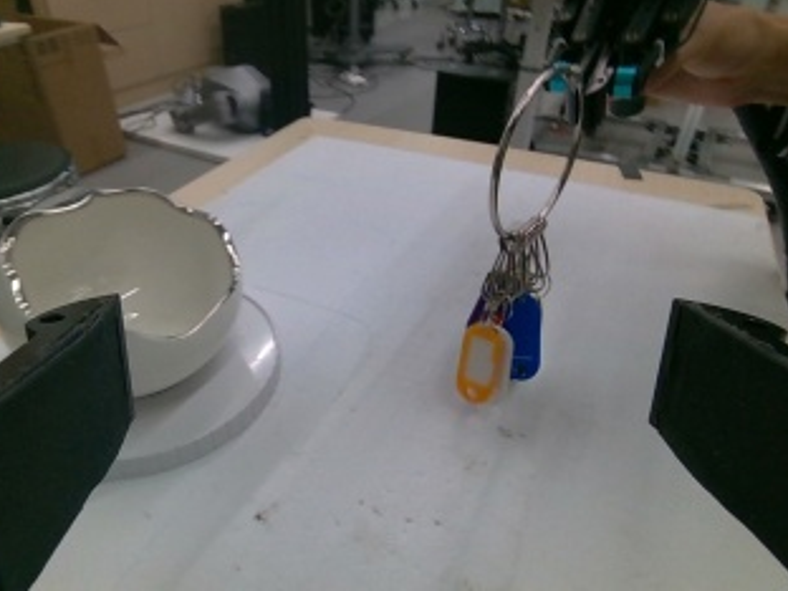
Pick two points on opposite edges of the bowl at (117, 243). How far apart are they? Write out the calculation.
True span ≈ 12.9 cm
Opposite edges: (3, 233), (228, 328)
Span in the image = √((228 − 3)² + (328 − 233)²) = 244 px
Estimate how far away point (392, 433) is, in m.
0.323
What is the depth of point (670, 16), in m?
0.285
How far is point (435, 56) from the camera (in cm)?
383.9
